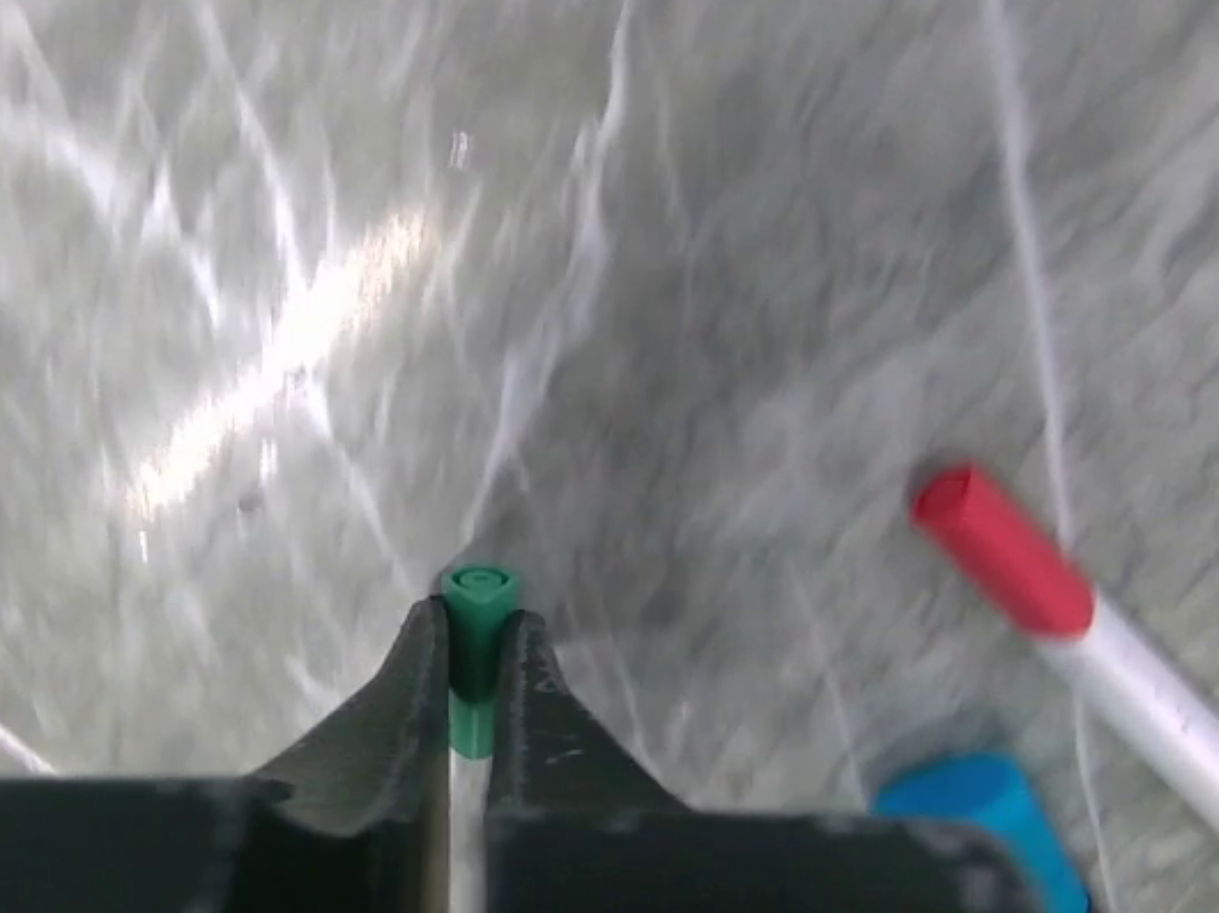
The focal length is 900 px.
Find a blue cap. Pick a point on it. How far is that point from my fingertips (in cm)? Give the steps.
Where the fingertips would meet: at (490, 630), depth ~ 14.9 cm
Blue cap: at (980, 792), depth ~ 14.8 cm
Forward = object depth - fingertip depth = 14.8 - 14.9 = -0.1 cm
Right of the fingertips ~ 8.1 cm
Down from the fingertips ~ 2.7 cm
Straight-line distance = sqrt(forward**2 + right**2 + down**2) = sqrt((-0.1)**2 + 8.1**2 + 2.7**2) = 8.5 cm
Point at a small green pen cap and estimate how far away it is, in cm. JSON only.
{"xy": [479, 596], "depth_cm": 13.9}
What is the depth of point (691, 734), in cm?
16.0
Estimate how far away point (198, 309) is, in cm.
13.6
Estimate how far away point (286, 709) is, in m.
0.162
